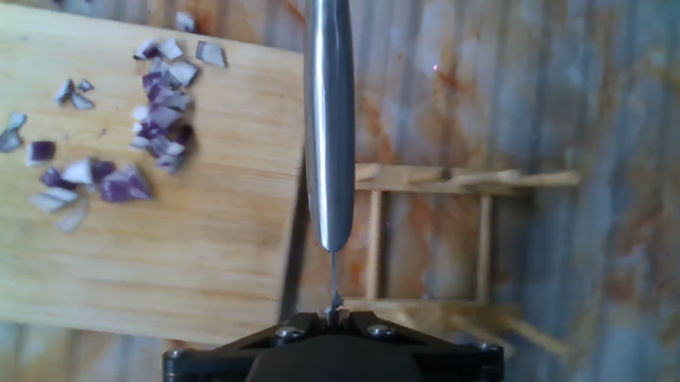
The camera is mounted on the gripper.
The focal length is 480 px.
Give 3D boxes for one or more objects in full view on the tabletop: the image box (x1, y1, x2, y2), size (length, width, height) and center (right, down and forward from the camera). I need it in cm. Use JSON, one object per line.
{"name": "wooden rack", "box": [344, 163, 580, 357], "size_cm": [18.5, 14.6, 10.1], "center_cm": [10.5, 5.7, 36.0]}

